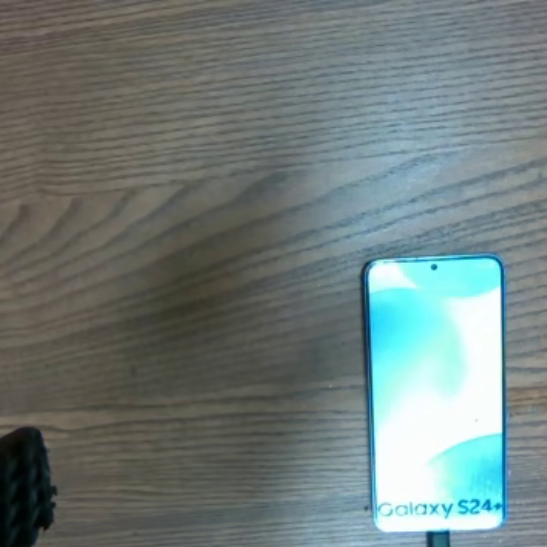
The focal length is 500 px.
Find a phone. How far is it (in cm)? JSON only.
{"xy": [434, 295], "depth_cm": 27.2}
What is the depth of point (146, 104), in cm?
27.4
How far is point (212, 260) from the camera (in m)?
0.283
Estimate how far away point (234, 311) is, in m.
0.285
